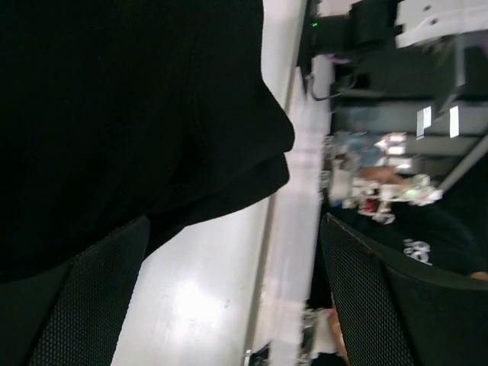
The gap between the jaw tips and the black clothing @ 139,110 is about 6.6 cm.
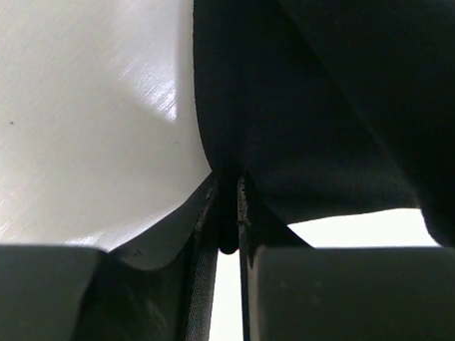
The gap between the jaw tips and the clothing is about 8.0 cm.
